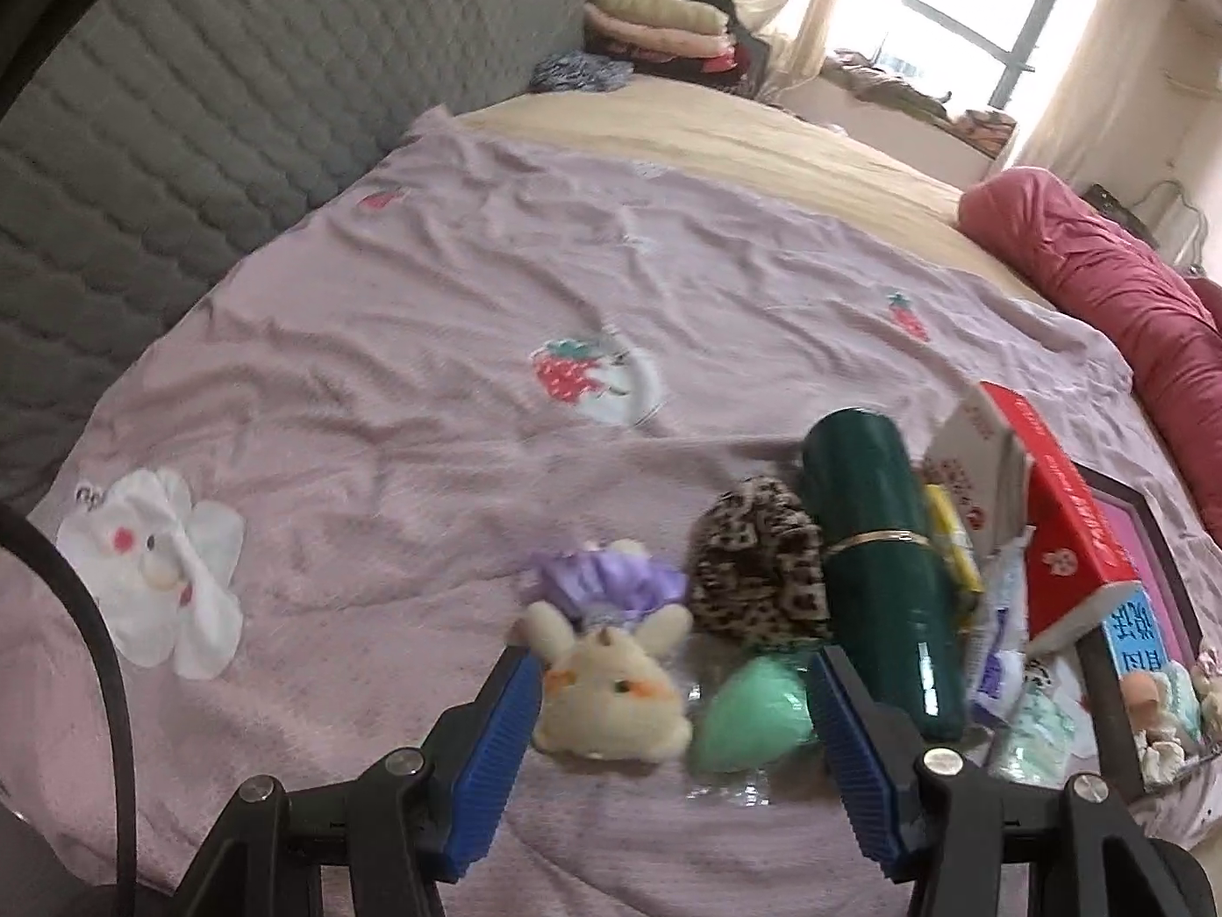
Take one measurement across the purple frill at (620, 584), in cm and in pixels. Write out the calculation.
Physical span ≈ 6.6 cm
Opposite edges: (535, 588), (685, 581)
Span in the image = √((685 − 535)² + (588 − 581)²) = 150 px
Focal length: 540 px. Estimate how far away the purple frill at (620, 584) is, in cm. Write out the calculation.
Depth = focal length × physical span / span in the image = 540 × 6.6 / 150 = 23.8 cm
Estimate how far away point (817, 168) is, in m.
0.943
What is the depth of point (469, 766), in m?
0.074
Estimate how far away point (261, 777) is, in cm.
6.1
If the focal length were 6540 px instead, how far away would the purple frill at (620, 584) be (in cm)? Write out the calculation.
Depth = focal length × physical span / span in the image = 6540 × 6.6 / 150 = 287.8 cm
